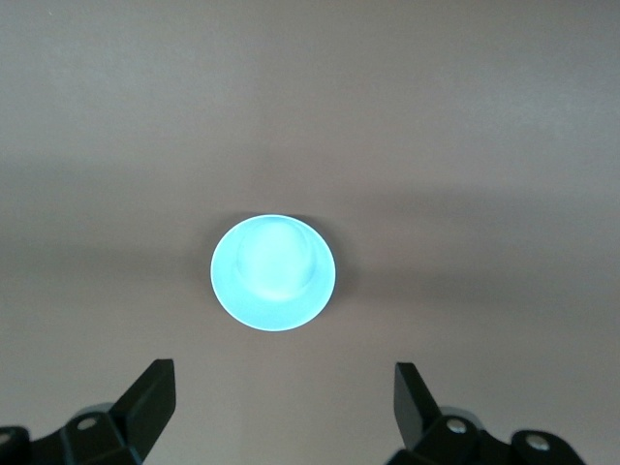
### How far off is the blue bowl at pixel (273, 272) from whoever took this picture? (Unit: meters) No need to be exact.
Roughly 0.40 meters.

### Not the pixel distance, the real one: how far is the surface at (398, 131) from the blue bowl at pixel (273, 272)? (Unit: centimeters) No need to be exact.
Looks like 19 centimeters.

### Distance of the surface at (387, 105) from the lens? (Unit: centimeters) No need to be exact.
That's 36 centimeters.

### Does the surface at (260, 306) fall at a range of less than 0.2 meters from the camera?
Nope

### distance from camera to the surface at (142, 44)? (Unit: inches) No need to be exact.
The surface at (142, 44) sits about 14 inches away.

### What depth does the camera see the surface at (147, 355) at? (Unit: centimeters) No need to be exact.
Close to 43 centimeters.

